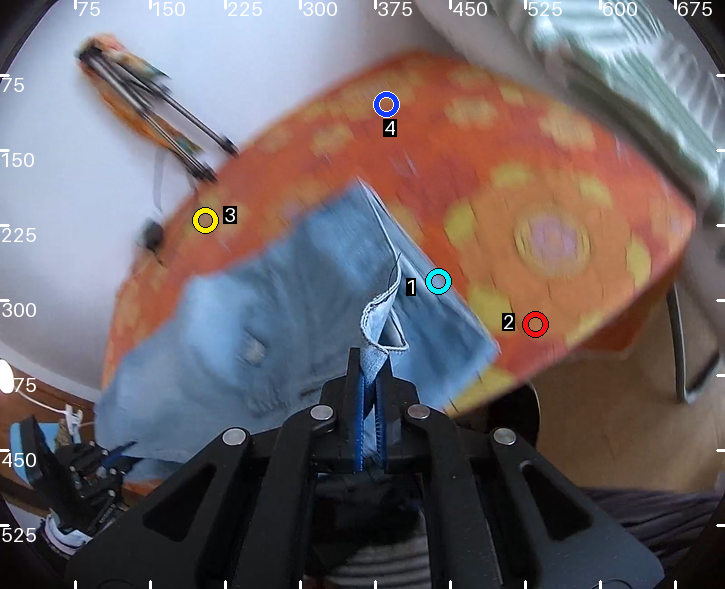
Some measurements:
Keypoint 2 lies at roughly 162 millimetres from the camera.
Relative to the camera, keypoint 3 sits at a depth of 466 millimetres.
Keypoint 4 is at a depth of 371 millimetres.
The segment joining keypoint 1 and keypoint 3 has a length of 466 millimetres.
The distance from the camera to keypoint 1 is 195 millimetres.
